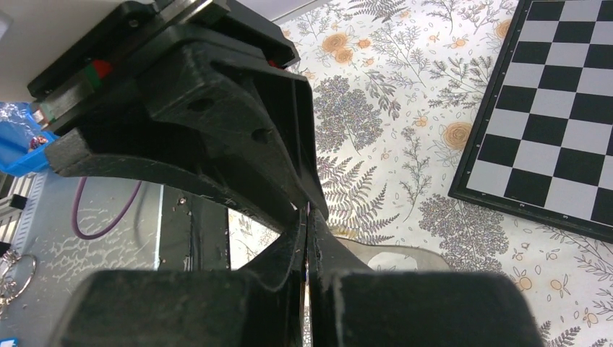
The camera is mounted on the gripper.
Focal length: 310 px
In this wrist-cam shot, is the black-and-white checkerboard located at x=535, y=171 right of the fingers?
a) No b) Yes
b
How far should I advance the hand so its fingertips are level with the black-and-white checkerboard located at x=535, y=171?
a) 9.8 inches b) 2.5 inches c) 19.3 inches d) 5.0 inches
d
